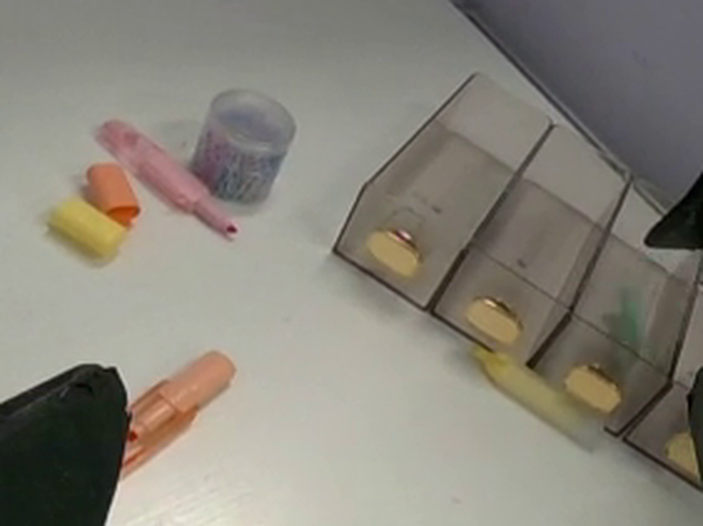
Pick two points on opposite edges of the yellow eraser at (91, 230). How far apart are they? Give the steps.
True span ≈ 4.2 cm
Opposite edges: (57, 207), (117, 248)
Apparent span = √((117 - 57)² + (248 - 207)²) = 73 px
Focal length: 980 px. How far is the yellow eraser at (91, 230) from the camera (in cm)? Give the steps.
Distance from the camera = focal length × true span / apparent span = 980 × 4.2 / 73 = 56.4 cm
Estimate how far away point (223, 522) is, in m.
0.49
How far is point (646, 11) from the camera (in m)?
0.93
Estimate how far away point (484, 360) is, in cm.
65.1
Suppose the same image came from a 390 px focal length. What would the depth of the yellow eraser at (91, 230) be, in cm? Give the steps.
Distance from the camera = focal length × true span / apparent span = 390 × 4.2 / 73 = 22.4 cm
